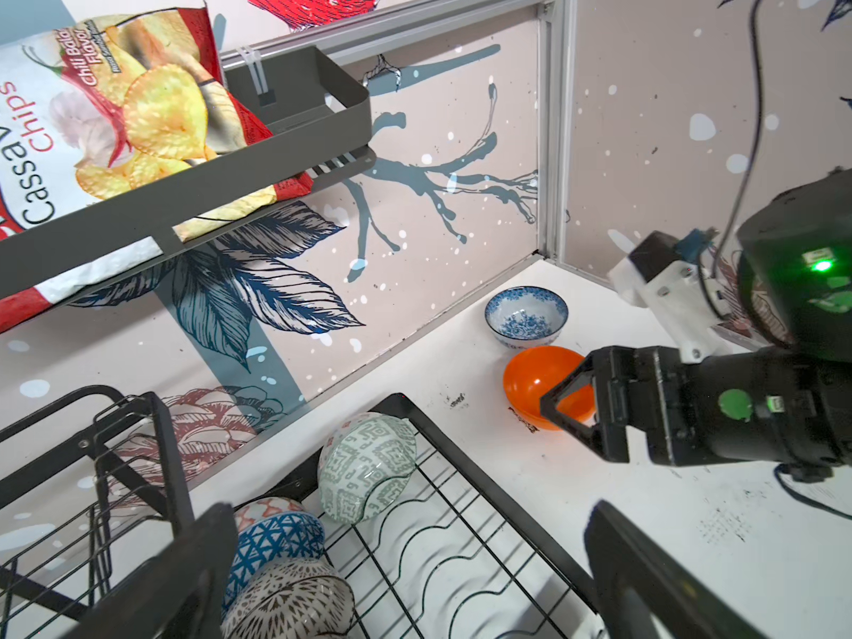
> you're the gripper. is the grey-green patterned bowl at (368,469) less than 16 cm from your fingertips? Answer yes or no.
No
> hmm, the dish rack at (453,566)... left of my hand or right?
The dish rack at (453,566)? right.
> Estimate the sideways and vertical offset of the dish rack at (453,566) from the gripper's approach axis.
The alignment correction needed for the dish rack at (453,566) in gripper coordinates is 47 mm to the right and 292 mm down.
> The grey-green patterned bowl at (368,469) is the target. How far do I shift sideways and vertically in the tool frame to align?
Shift 43 mm to the left and 244 mm down.
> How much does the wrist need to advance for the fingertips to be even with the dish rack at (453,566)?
Roughly 153 mm ahead of the tips.
